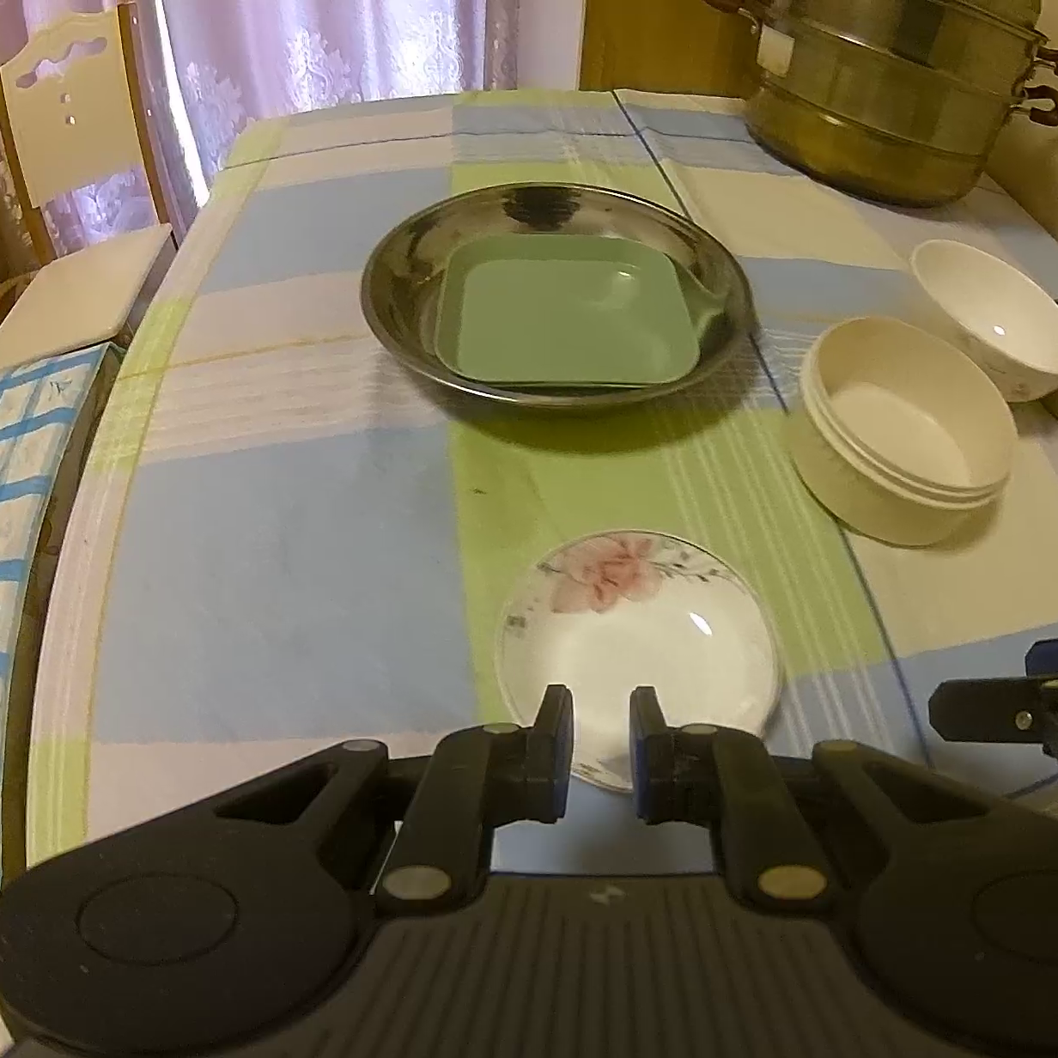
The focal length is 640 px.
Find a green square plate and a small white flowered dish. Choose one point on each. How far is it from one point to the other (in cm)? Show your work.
Green square plate: at (533, 307), depth ≈ 35.8 cm
Small white flowered dish: at (614, 614), depth ≈ 26.0 cm
Offset across the image ≈ 17.3 cm
Depth offset = 35.8 - 26.0 = 9.8 cm
Straight-line distance = √(offset across the image² + depth offset²) = √(17.3² + 9.8²) = 19.9 cm
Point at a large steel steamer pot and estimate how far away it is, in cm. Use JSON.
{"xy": [890, 99], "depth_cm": 39.8}
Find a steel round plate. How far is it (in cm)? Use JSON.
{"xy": [404, 273], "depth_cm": 33.5}
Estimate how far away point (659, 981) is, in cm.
4.7
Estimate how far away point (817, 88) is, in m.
0.422
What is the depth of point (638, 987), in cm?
4.6
